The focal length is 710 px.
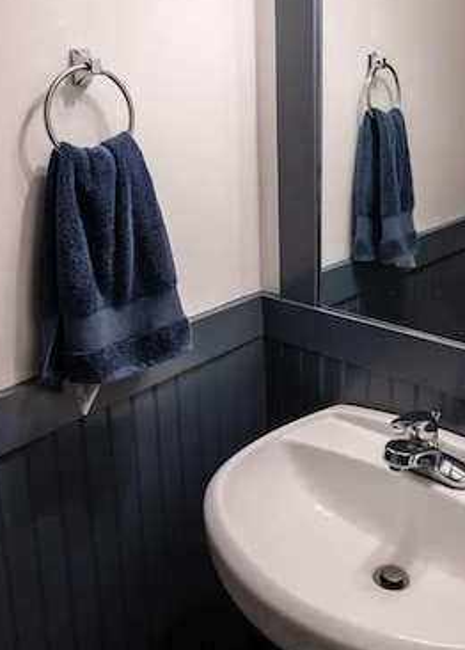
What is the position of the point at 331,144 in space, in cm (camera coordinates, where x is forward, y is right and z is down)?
(133, 19, -35)

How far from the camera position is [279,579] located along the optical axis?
3.19 feet

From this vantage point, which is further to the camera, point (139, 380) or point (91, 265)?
point (139, 380)

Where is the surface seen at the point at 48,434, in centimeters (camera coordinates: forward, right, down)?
(113, -28, 16)

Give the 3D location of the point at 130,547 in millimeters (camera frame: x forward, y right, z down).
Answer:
(1323, -181, 393)

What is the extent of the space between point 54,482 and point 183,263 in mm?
426

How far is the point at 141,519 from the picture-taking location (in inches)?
52.4

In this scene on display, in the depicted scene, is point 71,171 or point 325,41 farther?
point 325,41

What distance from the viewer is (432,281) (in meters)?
1.33

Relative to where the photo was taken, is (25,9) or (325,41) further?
(325,41)

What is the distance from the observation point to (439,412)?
4.09ft

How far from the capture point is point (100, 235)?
1060 millimetres

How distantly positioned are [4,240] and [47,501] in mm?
421

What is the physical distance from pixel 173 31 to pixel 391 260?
1.92ft

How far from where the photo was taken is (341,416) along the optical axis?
1340 mm

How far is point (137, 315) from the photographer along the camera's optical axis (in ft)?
3.71

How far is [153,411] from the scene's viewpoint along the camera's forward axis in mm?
1296

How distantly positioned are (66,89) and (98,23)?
12cm

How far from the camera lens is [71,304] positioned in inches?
40.8

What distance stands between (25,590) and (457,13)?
1245 millimetres

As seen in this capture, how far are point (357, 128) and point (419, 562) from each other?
0.78 meters
